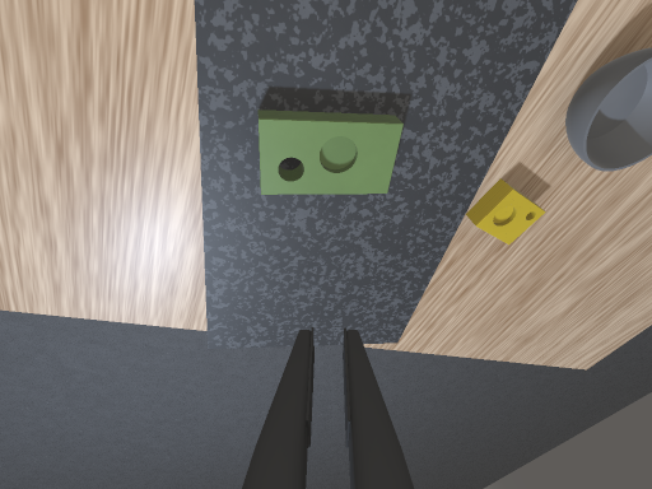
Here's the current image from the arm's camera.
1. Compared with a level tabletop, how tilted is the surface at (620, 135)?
62 deg.
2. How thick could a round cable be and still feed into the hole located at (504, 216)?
1.1 inches.
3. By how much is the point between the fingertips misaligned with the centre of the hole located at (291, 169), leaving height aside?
1.0 inches.
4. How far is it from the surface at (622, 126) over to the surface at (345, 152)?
12.1 inches.
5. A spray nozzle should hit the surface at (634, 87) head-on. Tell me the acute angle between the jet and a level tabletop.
90 deg.
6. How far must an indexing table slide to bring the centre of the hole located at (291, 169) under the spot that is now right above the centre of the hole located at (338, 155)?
1.8 inches.
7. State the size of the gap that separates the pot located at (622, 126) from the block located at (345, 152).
6.7 inches.
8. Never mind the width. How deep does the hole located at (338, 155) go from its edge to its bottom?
0.3 inches.
